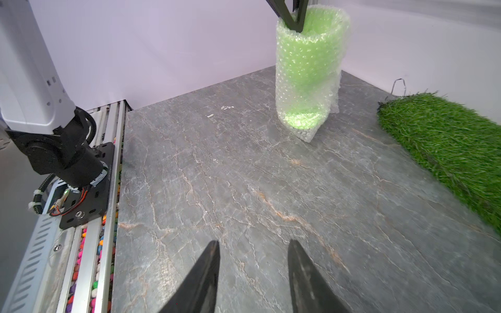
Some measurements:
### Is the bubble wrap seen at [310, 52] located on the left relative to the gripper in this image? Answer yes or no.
no

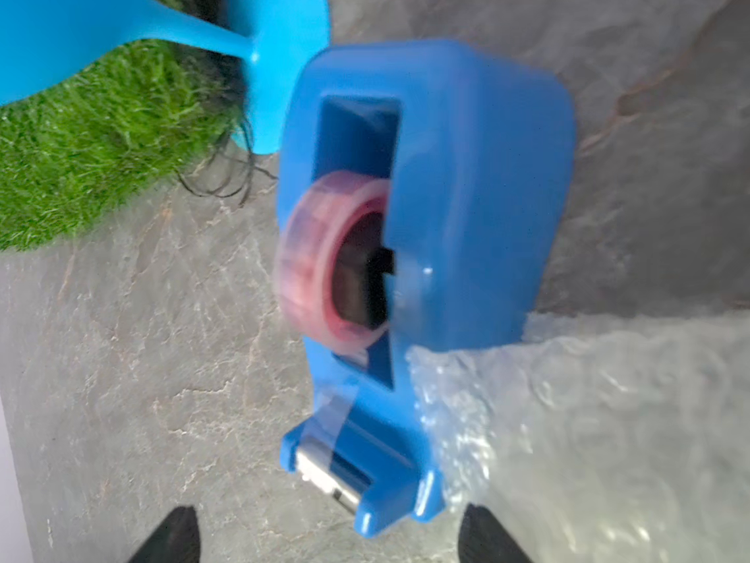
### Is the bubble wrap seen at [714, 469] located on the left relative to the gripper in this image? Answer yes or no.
no

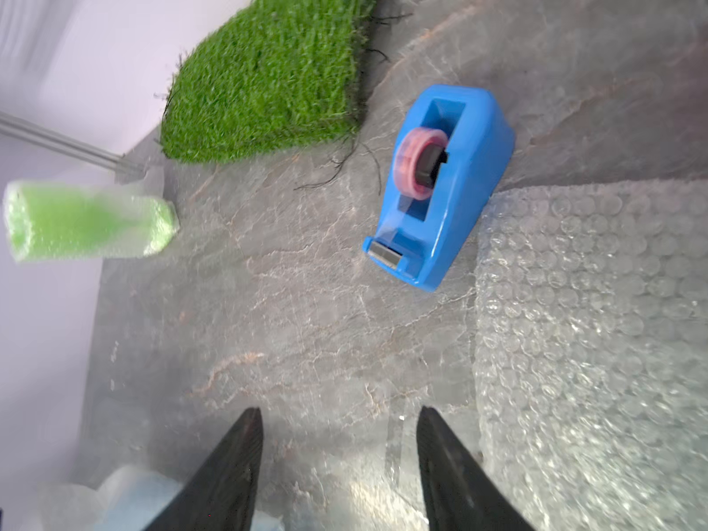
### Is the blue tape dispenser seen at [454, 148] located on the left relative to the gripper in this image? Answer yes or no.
no

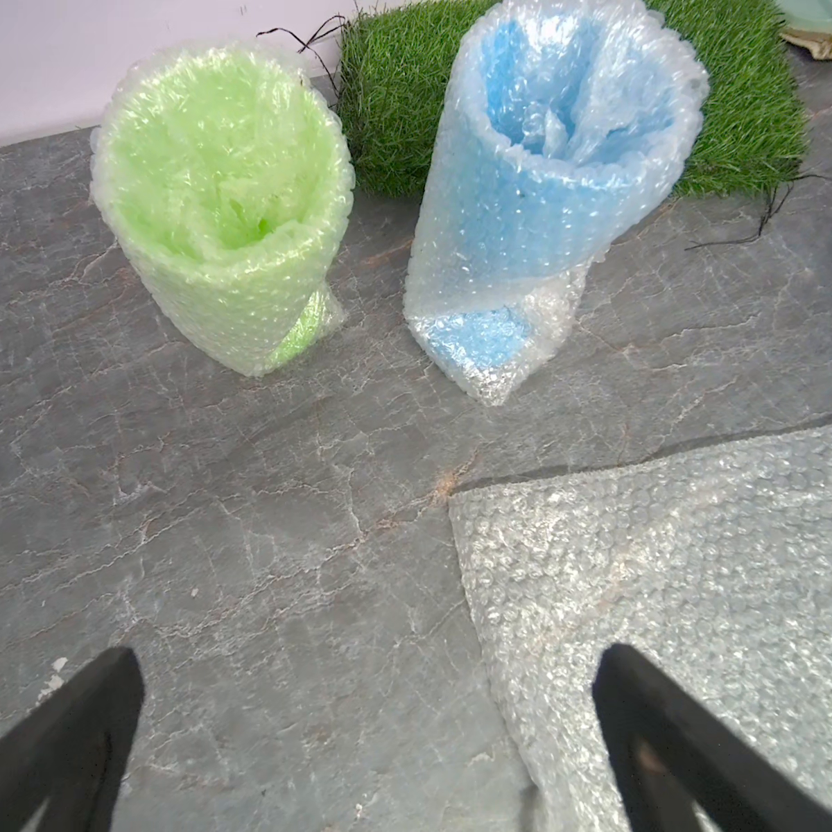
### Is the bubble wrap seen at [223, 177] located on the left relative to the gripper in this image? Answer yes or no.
yes

